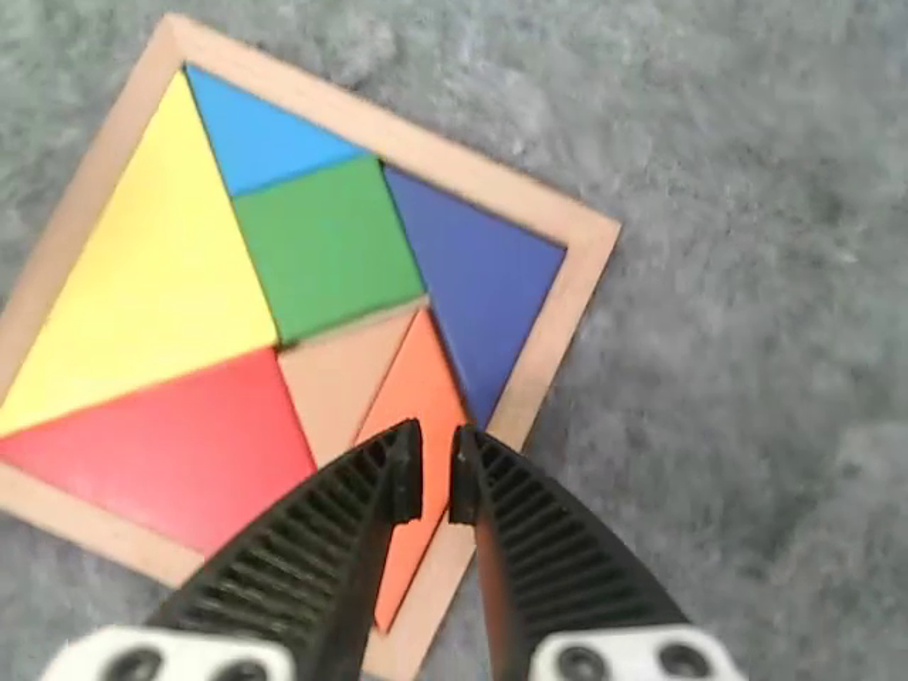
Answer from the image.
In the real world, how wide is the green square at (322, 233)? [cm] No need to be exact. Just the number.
4
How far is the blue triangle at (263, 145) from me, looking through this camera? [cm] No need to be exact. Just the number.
15
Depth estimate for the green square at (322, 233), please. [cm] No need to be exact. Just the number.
15
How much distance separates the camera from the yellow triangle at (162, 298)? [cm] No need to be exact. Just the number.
15
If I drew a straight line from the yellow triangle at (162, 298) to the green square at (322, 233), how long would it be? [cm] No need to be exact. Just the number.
4
